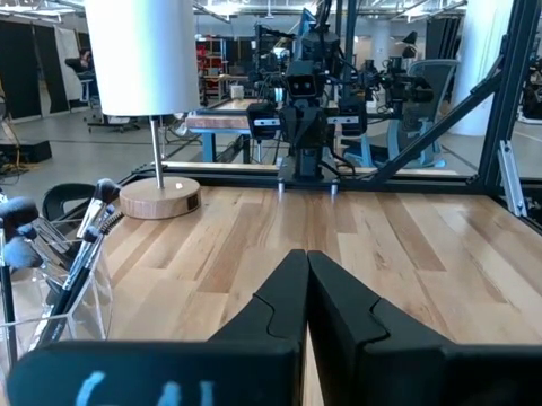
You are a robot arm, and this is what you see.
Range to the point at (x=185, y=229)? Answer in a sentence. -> As far as I can tell, the point at (x=185, y=229) is 0.582 meters from the camera.
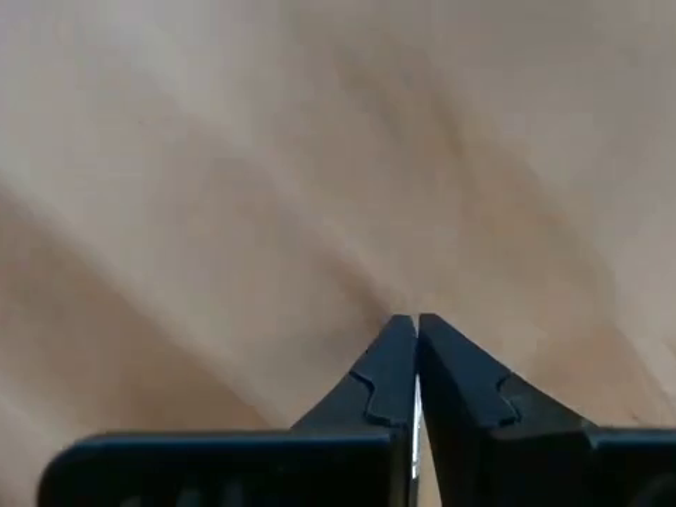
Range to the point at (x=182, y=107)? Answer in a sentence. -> As far as I can tell, the point at (x=182, y=107) is 0.095 meters from the camera.
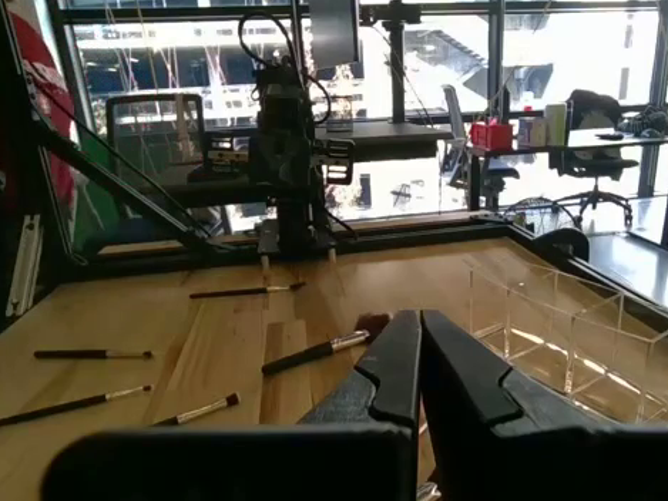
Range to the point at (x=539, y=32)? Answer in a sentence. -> As far as I can tell, the point at (x=539, y=32) is 3.296 meters from the camera.
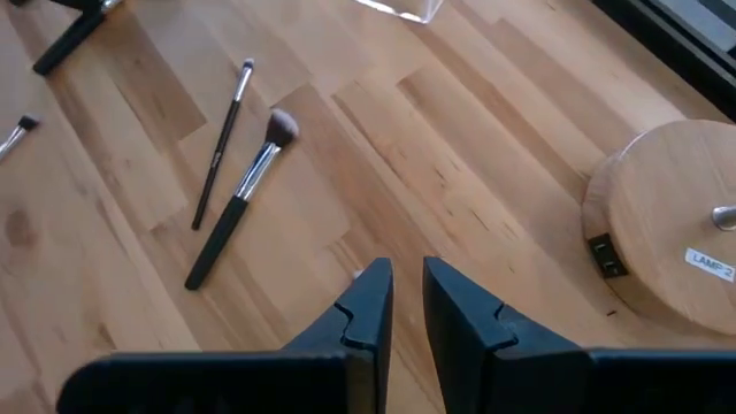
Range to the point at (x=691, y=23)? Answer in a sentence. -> As far as I can tell, the point at (x=691, y=23) is 0.289 meters from the camera.
